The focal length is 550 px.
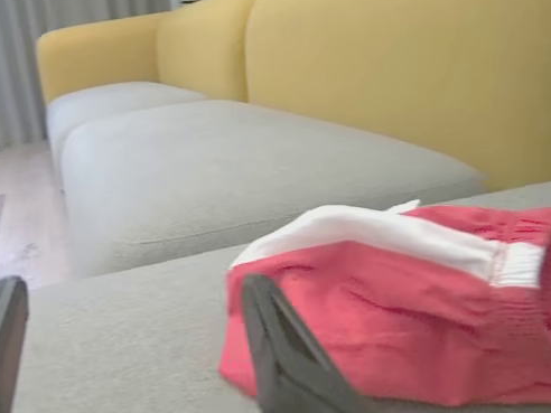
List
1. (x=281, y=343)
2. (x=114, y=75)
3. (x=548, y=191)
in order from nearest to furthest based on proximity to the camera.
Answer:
(x=281, y=343) < (x=548, y=191) < (x=114, y=75)

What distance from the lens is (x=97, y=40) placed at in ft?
8.867

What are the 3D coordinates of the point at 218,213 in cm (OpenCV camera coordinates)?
(-7.2, 0.8, 71.3)

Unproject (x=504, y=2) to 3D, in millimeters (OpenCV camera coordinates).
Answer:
(299, -273, 852)

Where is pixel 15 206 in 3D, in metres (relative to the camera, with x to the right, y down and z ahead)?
(-1.034, -0.010, 2.050)

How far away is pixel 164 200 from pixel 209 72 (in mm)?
1376

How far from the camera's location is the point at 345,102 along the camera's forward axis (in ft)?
4.093

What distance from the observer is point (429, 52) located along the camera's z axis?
3.252 ft

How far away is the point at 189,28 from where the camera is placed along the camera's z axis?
219.6 centimetres

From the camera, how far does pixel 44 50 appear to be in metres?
2.662

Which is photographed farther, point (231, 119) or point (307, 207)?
point (231, 119)

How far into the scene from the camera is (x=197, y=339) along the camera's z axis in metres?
0.342

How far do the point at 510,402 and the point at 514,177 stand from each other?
64.7cm

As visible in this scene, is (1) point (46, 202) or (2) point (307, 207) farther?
(1) point (46, 202)

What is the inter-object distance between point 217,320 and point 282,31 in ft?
4.095

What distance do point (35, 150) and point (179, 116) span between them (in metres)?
2.177

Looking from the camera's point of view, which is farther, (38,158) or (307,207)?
(38,158)

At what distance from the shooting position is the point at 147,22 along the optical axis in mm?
2777

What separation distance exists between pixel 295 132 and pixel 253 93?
71.9 centimetres

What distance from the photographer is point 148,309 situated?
38.8cm

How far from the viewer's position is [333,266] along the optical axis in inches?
11.86

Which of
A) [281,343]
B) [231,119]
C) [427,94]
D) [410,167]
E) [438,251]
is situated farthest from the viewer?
[231,119]
